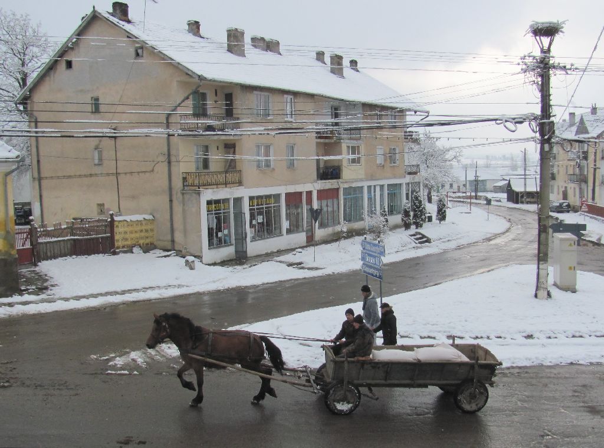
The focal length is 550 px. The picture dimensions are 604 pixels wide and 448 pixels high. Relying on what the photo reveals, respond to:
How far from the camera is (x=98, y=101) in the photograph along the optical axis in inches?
1177

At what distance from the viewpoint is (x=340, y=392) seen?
938 cm

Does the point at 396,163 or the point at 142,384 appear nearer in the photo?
the point at 142,384

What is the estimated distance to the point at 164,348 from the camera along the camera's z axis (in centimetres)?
1371

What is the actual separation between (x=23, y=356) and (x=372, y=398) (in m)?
8.51

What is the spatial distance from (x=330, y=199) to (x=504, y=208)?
43.1m

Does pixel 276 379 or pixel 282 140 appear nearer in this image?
pixel 276 379

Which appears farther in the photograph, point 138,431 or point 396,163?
point 396,163

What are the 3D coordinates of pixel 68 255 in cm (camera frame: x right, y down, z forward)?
(-1077, 146, 2539)

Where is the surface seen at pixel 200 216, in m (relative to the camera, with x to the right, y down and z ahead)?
(-4.91, -0.36, 26.56)

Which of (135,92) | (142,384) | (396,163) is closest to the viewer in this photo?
(142,384)

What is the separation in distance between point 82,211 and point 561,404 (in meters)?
27.6

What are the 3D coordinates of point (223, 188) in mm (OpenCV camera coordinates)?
(-3996, -1825, 28125)

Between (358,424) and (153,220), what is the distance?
20875mm

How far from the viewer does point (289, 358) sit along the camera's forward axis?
41.3 ft

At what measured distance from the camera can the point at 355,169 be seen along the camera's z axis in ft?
127

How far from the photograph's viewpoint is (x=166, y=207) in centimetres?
2759

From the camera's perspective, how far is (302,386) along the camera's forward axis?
9.68m

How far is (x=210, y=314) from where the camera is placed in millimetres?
18172

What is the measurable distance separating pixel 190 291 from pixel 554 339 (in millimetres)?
13518

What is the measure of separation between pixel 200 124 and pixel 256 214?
19.6ft

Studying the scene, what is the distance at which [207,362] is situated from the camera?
387 inches

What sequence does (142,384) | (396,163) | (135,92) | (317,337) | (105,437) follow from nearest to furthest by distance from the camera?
(105,437), (142,384), (317,337), (135,92), (396,163)
